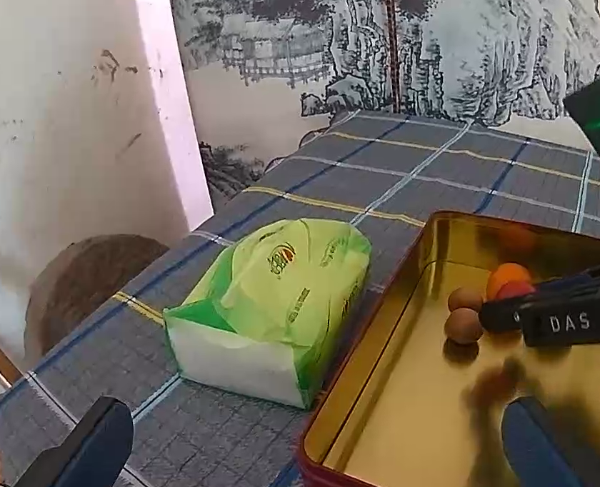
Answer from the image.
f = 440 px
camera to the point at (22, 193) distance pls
74.5 centimetres.
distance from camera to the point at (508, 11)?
62.6 centimetres.
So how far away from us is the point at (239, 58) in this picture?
88.4 centimetres.
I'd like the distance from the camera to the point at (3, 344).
73.4 centimetres.
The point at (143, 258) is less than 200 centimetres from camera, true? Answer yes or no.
Yes.
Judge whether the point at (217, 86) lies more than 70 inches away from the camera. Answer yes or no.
No.
